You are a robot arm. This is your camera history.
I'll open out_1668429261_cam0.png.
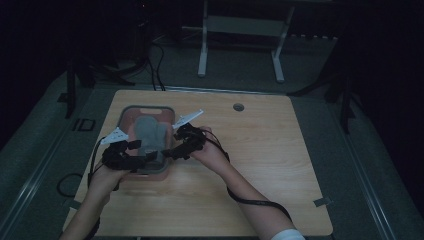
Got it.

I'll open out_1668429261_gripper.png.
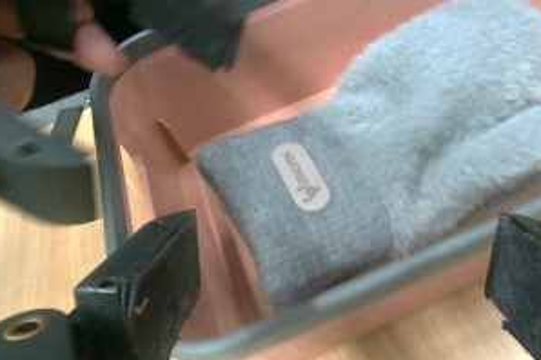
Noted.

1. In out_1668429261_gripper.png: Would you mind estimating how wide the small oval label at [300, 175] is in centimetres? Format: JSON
{"value_cm": 1.7}
